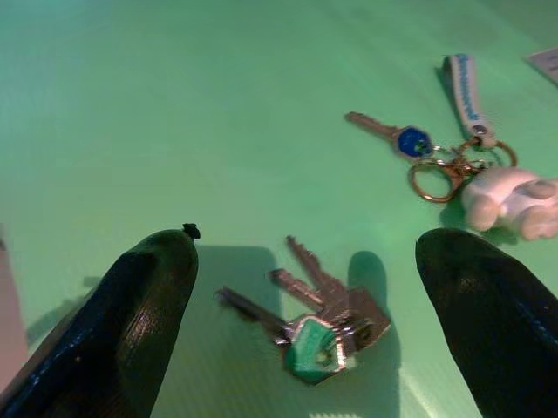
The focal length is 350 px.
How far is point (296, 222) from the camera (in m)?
0.164
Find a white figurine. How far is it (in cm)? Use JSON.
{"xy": [510, 198], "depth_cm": 15.6}
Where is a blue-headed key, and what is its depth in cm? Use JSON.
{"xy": [411, 143], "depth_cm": 19.5}
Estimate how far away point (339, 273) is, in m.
0.152
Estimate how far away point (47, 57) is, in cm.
21.0
